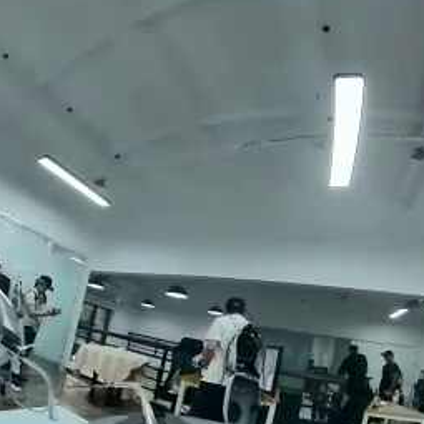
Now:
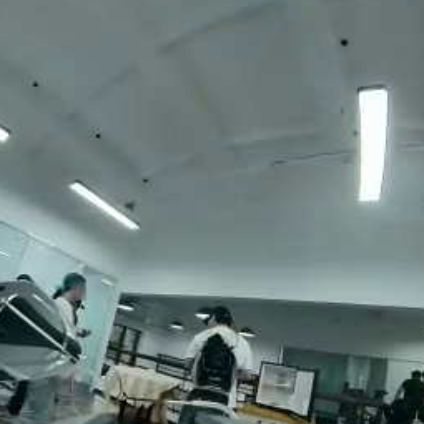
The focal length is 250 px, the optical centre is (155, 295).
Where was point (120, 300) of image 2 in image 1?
[90, 278]
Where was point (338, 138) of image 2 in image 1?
[312, 123]
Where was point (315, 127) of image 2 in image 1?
[289, 110]
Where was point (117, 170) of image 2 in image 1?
[87, 145]
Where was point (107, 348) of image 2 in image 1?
[77, 327]
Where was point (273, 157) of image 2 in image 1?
[246, 138]
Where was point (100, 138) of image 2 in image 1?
[72, 112]
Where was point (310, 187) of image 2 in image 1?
[281, 169]
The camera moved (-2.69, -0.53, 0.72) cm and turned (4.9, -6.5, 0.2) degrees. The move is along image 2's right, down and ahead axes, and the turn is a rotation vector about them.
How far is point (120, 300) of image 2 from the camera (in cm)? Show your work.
In image 1: (90, 278)
Lens distortion: small
With the camera's turn undone = (90, 278) rotated by (-4.9, 6.5, -0.2) degrees = (120, 300)
Disparity in x = 120 - 120 = 0 px, too small to triangulate
Estimated depth ~ 519.0 cm
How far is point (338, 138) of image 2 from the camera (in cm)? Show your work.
In image 1: (312, 123)
Lens distortion: too large to triangulate
Estimated depth ~ 208.4 cm
